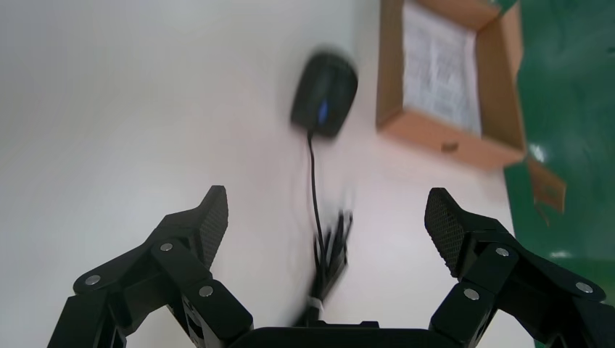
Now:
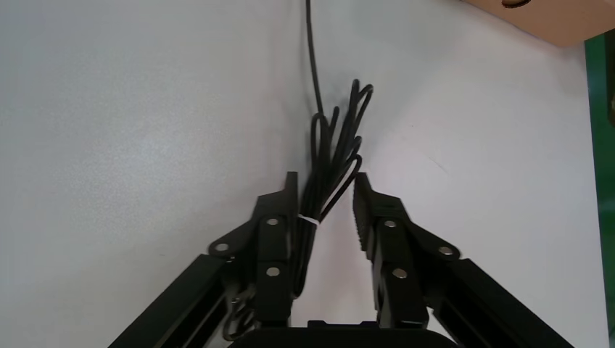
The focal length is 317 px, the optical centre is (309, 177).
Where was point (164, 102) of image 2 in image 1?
[226, 232]
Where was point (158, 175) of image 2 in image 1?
[222, 281]
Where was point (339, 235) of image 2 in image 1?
[338, 317]
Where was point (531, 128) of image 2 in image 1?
hidden
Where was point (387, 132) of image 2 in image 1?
[366, 242]
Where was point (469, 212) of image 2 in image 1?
[426, 296]
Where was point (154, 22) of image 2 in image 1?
[219, 181]
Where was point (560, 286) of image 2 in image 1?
out of view
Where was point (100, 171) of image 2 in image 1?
hidden
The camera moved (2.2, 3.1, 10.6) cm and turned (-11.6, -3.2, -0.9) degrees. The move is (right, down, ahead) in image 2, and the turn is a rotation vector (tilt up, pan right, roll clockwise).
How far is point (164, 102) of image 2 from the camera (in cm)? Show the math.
In image 1: (226, 232)
Lens distortion: small
Without the rotation = (226, 232) rotated by (11.6, 3.2, 0.9) degrees = (245, 166)
Parallax in x = 245 - 164 = 81 px
Pixels from centre = 245 - 309 = -64 px
Depth = (focal length * move right - pixels from centre * move ahead) / parallax = (317 * 2.2 - (-64) * 10.6) / 81 = (697.4 - (-678.4)) / 81 = 1375.8 / 81 = 17.0 cm
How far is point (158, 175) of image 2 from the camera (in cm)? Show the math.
In image 1: (222, 281)
Lens distortion: small
Without the rotation = (222, 281) rotated by (11.6, 3.2, 0.9) degrees = (243, 211)
Parallax in x = 243 - 158 = 85 px
Pixels from centre = 243 - 309 = -66 px
Depth = (focal length * move right - pixels from centre * move ahead) / parallax = (317 * 2.2 - (-66) * 10.6) / 85 = (697.4 - (-699.6)) / 85 = 1397 / 85 = 16.4 cm
